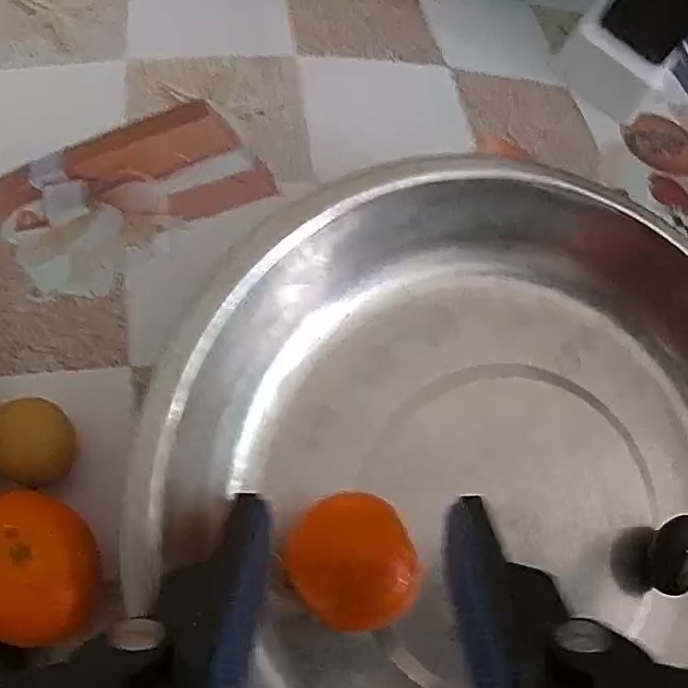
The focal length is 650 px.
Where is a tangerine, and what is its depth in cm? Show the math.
Position in the image: (349, 562)
Edges: (306, 609), (401, 518)
Apparent size = √((401 - 306)² + (609 - 518)²) = 132 px
Physical size ≈ 3.3 cm
Depth = focal length · physical size / apparent size = 650 · 3.3 / 132 = 16.2 cm
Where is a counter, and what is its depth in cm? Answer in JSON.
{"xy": [182, 40], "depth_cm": 23.3}
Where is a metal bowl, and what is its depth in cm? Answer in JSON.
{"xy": [553, 231], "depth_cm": 22.0}
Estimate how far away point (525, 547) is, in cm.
19.6
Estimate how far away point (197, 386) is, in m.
0.160
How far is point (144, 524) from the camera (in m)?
0.141
